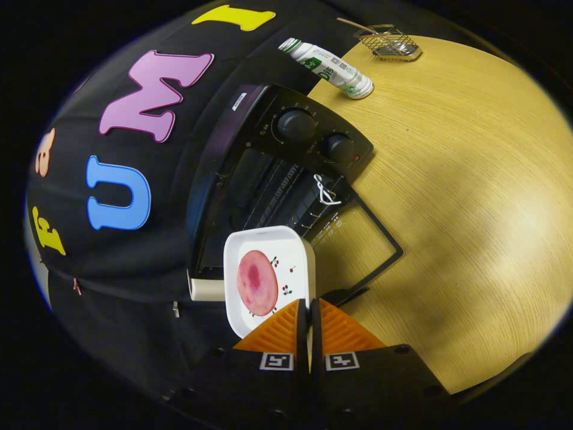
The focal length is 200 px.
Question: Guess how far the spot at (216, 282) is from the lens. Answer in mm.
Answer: The depth is 529 mm.

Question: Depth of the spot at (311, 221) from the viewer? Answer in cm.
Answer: 28.9 cm or so.

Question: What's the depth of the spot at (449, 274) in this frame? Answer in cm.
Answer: Roughly 15.6 cm.

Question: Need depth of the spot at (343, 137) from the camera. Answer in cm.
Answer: Around 20.5 cm.

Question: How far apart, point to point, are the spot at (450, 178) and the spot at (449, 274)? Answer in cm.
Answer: That's roughly 13.2 cm.

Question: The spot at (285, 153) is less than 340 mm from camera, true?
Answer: Yes.

